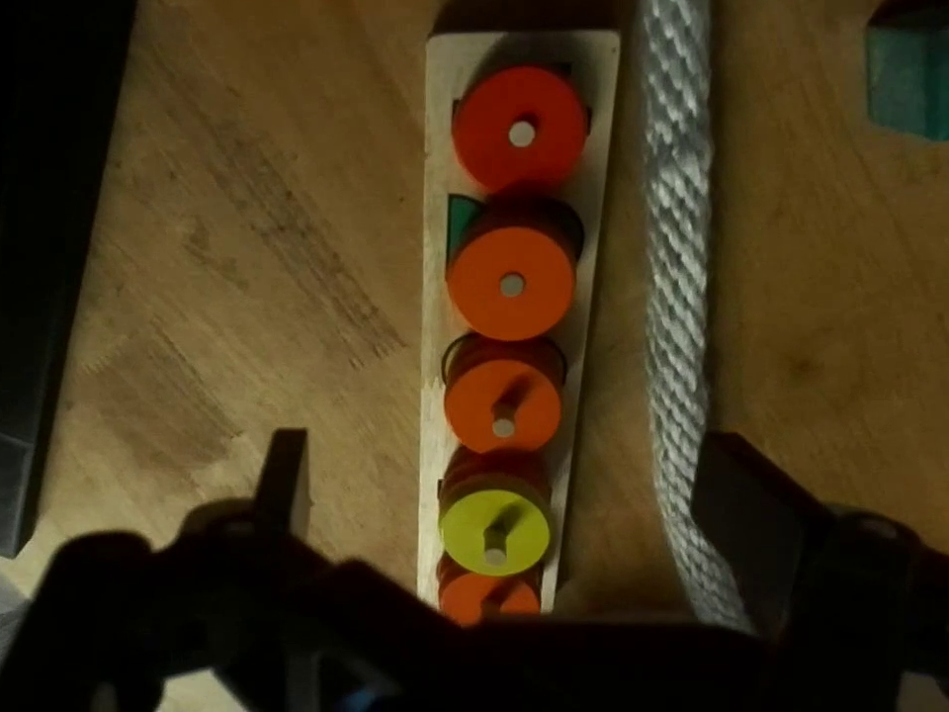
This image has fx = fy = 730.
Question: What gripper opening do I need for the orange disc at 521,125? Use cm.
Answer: 3.6 cm

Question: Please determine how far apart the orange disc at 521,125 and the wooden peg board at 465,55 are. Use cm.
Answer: 2.6 cm

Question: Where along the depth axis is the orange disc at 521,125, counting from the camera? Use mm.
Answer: 197 mm

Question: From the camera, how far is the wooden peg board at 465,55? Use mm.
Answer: 202 mm

